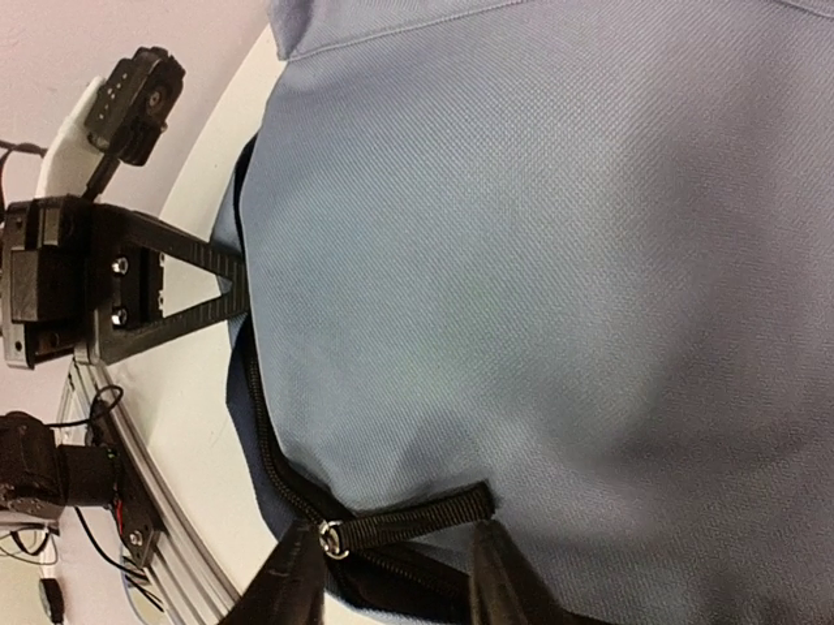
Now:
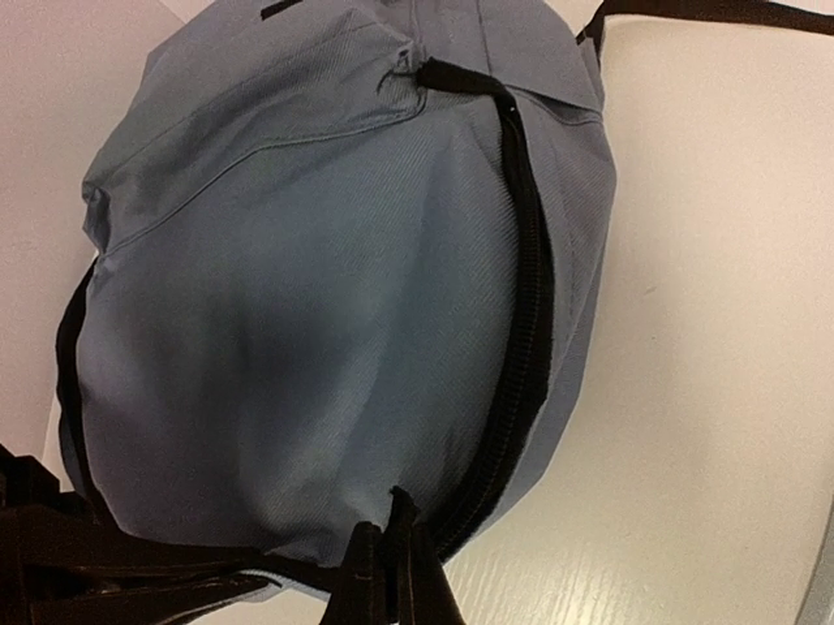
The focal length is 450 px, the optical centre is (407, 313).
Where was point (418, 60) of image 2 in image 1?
out of view
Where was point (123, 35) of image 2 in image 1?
out of view
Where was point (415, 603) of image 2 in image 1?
on the gripper
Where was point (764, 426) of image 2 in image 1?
out of view
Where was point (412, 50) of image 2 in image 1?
out of view
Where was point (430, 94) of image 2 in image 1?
out of view
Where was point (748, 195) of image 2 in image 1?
out of view
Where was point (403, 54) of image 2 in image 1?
out of view
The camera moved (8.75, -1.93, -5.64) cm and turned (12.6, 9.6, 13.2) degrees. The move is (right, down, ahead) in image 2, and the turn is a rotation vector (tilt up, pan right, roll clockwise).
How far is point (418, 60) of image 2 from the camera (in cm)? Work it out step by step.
Match in image 1: out of view, so can't triangulate
Depth ≈ 16.3 cm
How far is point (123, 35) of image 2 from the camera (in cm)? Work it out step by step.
Match in image 1: out of view, so can't triangulate
Depth ≈ 48.0 cm
